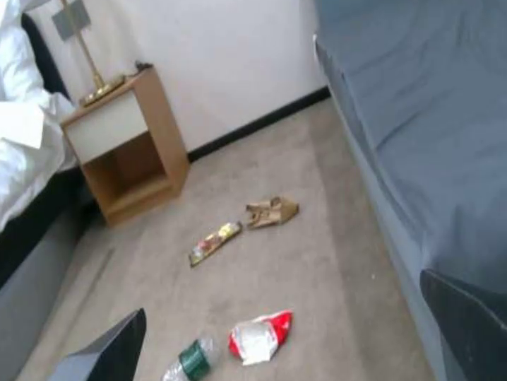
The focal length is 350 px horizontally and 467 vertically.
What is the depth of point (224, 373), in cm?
80.1
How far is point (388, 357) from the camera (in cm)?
66.9
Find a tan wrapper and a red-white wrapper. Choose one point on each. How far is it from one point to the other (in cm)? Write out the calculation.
Tan wrapper: at (271, 212), depth ≈ 114.7 cm
Red-white wrapper: at (260, 338), depth ≈ 79.7 cm
Offset across the image ≈ 24.1 cm
Depth offset = 114.7 - 79.7 = 35.0 cm
Distance = sqrt(offset across the image^2 + depth offset^2) = sqrt(24.1^2 + 35.0^2) = 42.5 cm
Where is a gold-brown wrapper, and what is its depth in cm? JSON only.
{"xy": [214, 242], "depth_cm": 120.3}
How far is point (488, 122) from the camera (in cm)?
47.7
